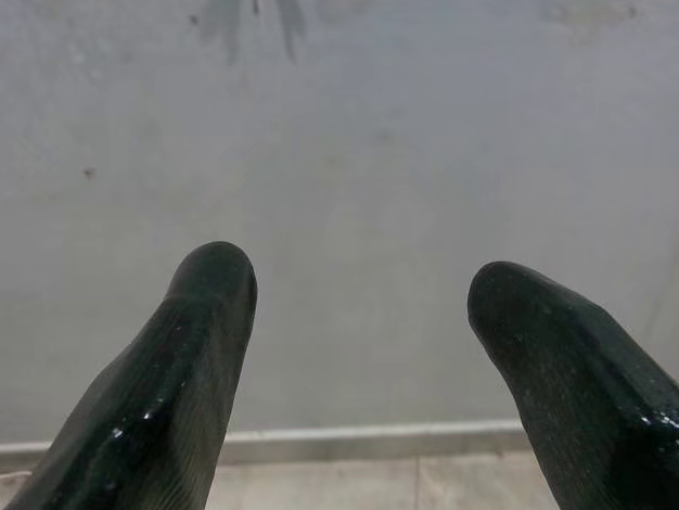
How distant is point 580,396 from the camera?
0.066m

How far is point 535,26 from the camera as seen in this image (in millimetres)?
542

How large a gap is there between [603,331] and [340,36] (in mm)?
540

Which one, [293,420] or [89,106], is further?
[293,420]

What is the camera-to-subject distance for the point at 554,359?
0.072 meters

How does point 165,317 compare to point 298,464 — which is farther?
point 298,464

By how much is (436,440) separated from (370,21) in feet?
2.522

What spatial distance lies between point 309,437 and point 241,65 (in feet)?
2.229

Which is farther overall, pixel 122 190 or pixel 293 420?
pixel 293 420

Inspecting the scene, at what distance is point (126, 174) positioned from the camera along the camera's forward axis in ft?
1.939

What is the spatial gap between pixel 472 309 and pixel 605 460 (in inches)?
1.91

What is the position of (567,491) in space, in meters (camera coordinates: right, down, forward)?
(0.037, 0.038, 0.070)

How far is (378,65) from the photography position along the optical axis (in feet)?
1.804

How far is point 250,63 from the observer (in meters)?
0.537

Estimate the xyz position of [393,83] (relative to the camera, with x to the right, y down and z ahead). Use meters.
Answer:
(0.067, -0.220, 0.561)

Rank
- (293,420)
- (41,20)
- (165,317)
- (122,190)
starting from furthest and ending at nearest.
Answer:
(293,420), (122,190), (41,20), (165,317)

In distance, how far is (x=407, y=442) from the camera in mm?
885

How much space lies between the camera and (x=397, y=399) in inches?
33.01

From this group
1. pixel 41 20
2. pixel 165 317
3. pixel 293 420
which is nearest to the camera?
pixel 165 317

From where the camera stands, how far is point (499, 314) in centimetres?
9.3

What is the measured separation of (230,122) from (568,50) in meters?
0.446

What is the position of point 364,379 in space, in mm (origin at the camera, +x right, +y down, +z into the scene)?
(45, 230, 808)

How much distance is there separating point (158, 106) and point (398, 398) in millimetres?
642
